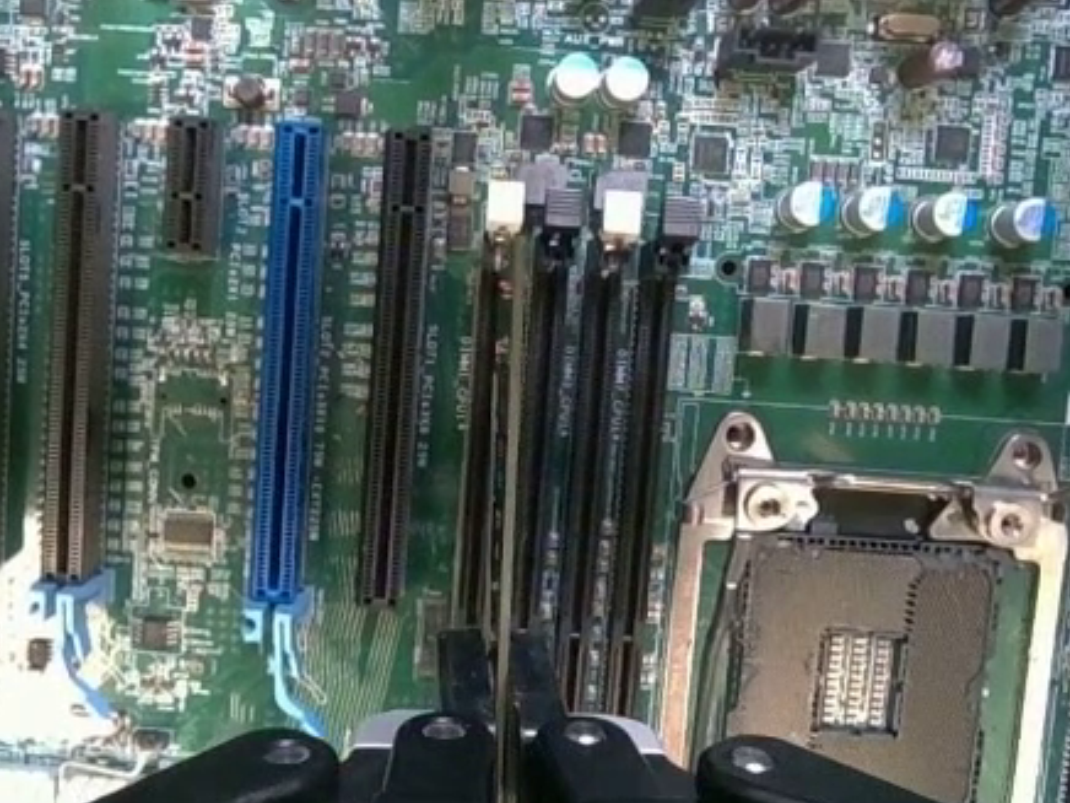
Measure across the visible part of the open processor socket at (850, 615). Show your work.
Real span: about 7.7 cm
Edges: (673, 599), (1059, 636)
Span in the image = sqrt((1059 - 673)^2 + (636 - 599)^2) = 388 px
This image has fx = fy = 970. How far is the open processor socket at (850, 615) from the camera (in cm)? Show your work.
Depth = focal length * real span / span in the image = 970 * 7.7 / 388 = 19.2 cm
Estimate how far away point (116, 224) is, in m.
0.187
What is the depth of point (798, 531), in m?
0.186
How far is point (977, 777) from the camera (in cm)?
19.0
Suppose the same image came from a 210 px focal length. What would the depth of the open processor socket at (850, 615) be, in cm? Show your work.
Depth = focal length * real span / span in the image = 210 * 7.7 / 388 = 4.2 cm
